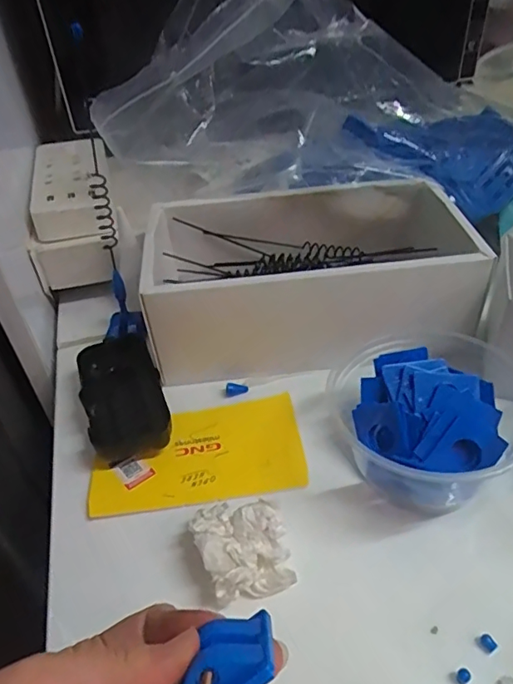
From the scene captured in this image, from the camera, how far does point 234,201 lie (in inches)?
17.14

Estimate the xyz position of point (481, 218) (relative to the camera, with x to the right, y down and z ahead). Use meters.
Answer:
(0.206, -0.112, 0.469)

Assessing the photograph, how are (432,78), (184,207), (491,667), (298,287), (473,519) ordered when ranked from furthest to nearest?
(432,78), (184,207), (298,287), (473,519), (491,667)

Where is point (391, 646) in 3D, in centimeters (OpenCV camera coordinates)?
(6.6, 14.8, 25.1)

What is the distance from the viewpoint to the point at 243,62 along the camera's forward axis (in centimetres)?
46.0

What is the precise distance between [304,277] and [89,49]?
0.418 metres

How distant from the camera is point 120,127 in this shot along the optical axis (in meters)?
0.418

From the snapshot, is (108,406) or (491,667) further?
(108,406)

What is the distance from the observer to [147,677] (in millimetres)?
185

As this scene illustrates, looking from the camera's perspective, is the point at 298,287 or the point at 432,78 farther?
the point at 432,78

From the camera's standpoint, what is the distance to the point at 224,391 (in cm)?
38.6

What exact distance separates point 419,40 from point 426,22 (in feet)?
0.058

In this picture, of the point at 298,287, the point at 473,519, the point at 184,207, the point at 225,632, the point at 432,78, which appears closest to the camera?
the point at 225,632

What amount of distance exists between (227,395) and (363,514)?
0.132m

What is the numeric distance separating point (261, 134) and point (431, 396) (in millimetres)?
303

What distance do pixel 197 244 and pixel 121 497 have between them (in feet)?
0.729

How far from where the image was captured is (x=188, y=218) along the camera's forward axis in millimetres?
435

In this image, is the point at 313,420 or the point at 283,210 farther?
the point at 283,210

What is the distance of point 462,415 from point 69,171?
1.346ft

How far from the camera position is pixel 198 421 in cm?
36.5

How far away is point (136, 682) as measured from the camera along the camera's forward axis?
18.5 centimetres

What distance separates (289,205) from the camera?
44.0 centimetres

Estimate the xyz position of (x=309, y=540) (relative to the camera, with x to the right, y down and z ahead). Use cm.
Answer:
(3.0, 11.3, 29.3)
